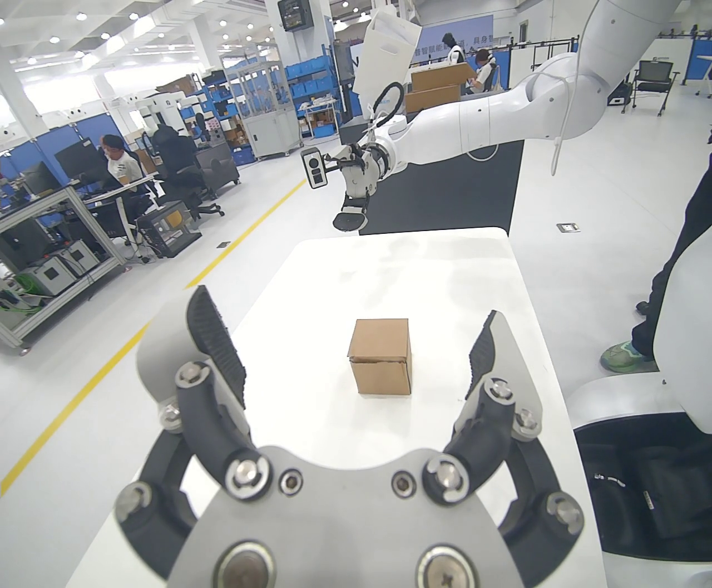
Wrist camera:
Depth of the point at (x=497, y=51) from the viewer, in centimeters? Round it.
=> 479 centimeters
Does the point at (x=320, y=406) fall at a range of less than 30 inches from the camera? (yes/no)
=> yes
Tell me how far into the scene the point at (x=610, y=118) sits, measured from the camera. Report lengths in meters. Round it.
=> 3.56 meters
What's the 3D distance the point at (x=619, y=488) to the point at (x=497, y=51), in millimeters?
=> 7118 millimeters
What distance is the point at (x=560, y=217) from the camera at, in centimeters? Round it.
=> 189 centimeters
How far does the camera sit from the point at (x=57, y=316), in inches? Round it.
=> 90 inches
